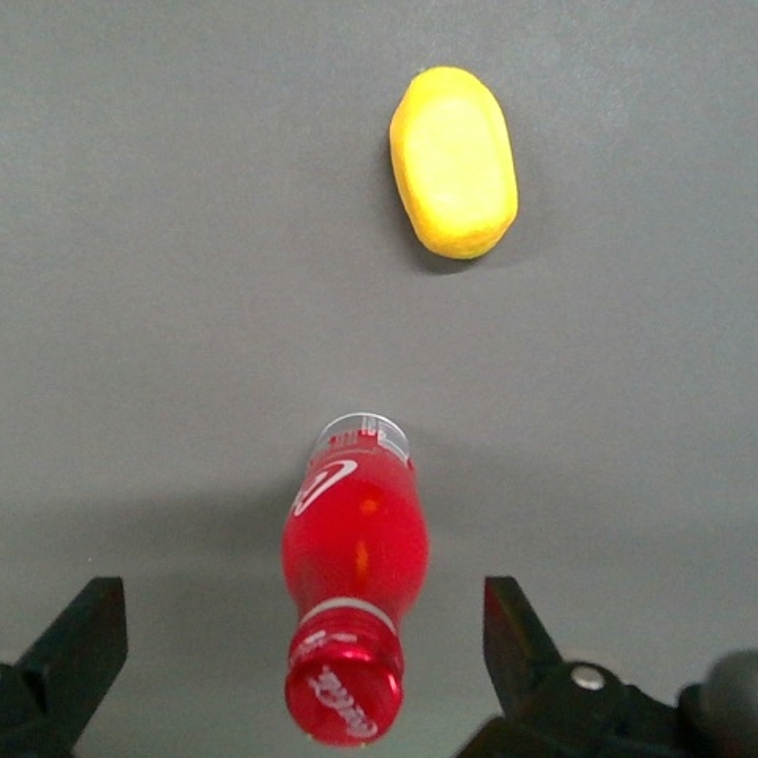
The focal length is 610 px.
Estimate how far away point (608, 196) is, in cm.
29.5
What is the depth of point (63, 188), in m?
0.30
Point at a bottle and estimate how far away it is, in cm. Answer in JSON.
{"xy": [356, 583], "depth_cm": 16.4}
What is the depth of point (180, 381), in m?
0.32
